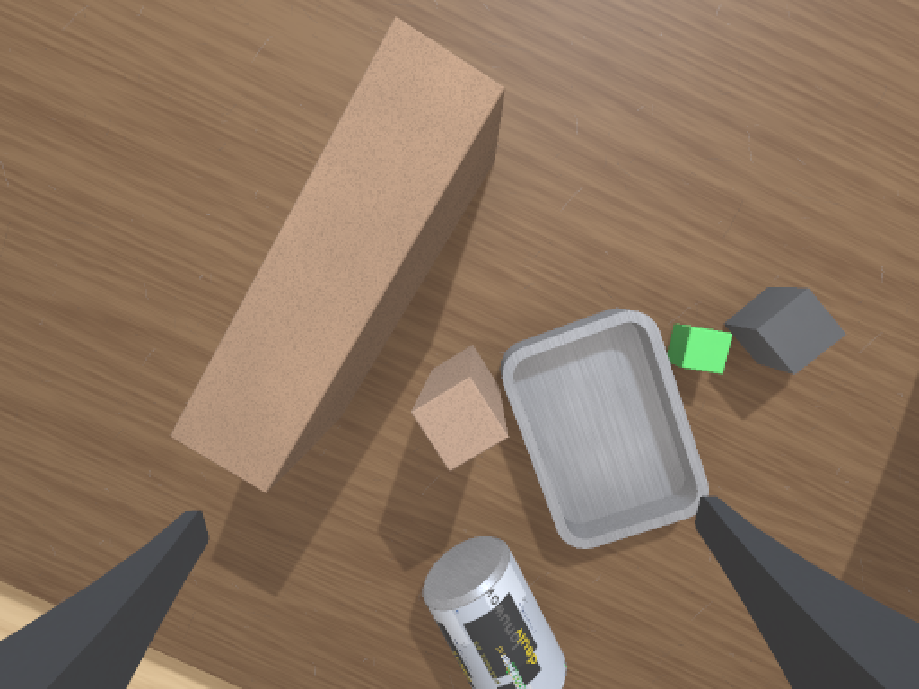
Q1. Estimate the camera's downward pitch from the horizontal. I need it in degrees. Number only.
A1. 81

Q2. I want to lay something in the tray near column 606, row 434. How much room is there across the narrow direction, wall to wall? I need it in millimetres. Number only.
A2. 101

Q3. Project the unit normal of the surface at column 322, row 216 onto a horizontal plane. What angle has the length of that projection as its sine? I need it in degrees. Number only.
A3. 0

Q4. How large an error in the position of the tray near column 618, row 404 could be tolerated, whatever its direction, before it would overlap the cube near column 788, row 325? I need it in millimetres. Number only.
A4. 57

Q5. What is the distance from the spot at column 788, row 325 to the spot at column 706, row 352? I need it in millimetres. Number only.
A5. 53

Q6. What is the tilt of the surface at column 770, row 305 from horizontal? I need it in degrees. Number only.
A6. 89

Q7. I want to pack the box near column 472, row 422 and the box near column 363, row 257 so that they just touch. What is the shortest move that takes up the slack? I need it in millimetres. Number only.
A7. 43

